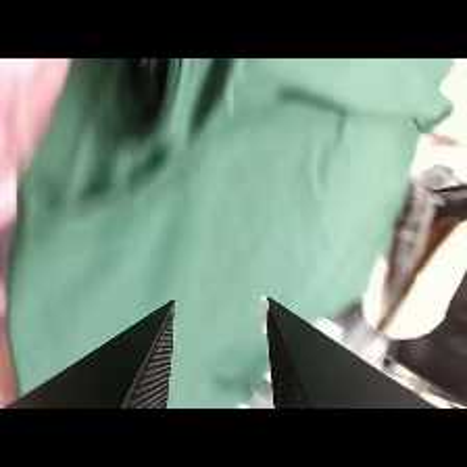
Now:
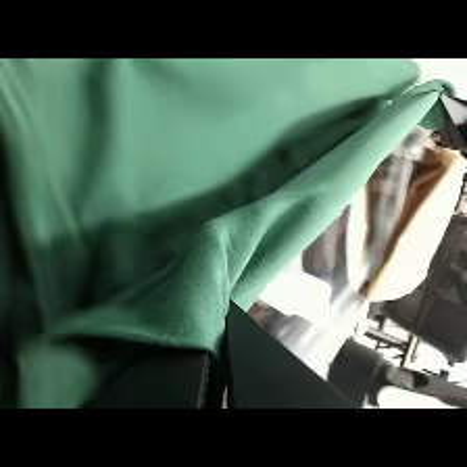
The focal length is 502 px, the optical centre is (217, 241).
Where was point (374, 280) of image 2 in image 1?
[389, 317]
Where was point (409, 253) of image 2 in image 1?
[427, 291]
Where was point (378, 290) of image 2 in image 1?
[394, 328]
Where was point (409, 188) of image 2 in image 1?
[432, 229]
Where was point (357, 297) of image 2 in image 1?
[375, 331]
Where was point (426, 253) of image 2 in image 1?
[446, 291]
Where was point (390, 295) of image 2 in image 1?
[407, 334]
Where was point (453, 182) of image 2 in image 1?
out of view
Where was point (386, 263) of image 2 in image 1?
[404, 300]
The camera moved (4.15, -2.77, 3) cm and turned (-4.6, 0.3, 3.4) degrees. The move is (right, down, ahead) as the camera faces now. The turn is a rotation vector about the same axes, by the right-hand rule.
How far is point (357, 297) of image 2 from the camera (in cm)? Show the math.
Match in image 1: (375, 331)
Lens distortion: small
Without the rotation = (375, 331) rotated by (4.6, -0.3, -3.4) degrees = (374, 281)
Shift in x = 374 - 357 = 17 px
Pixels from centre = 374 - 217 = 157 px
Depth = (focal length * move right - pixels from centre * move ahead) / shift = (502 * 4.15 - 157 * 3) / 17 = (2083.3 - 471) / 17 = 1612.3 / 17 = 94.8 cm
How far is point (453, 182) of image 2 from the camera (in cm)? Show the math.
Match in image 1: out of view, so can't triangulate
Depth by eye ≈ 91.2 cm
